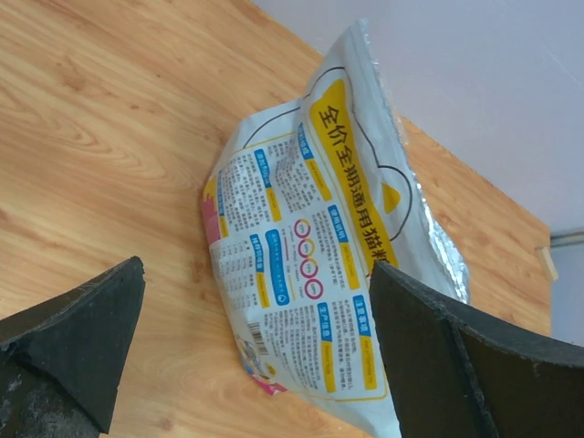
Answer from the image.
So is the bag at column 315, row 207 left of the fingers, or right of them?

Right

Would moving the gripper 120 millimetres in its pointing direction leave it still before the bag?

Yes

